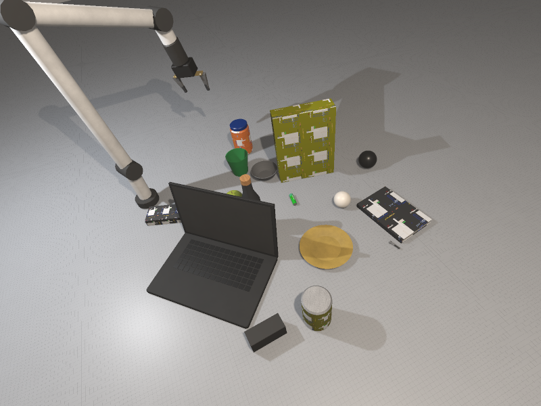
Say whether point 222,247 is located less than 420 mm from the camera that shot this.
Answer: no
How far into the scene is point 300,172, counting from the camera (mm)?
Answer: 1150
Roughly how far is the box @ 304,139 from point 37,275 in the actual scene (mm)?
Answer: 996
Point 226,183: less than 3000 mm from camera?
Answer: yes
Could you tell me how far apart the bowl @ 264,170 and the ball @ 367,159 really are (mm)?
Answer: 395
